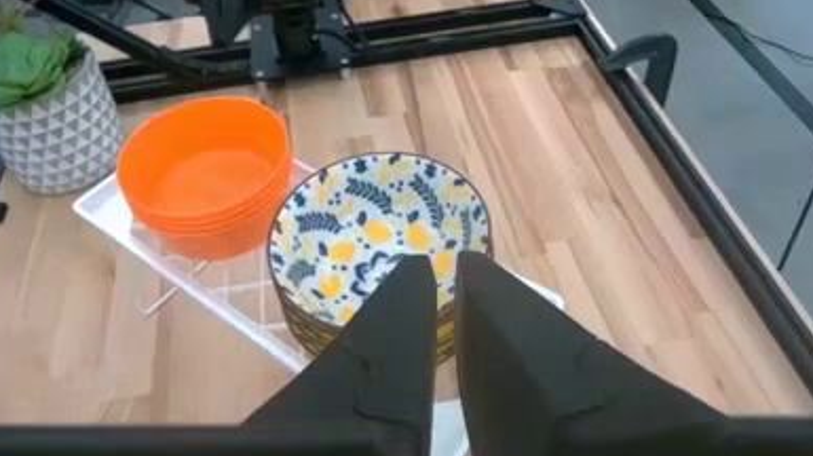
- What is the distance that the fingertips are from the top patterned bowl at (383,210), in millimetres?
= 322
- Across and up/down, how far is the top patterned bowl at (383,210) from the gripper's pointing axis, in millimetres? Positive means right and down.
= [-9, 122]
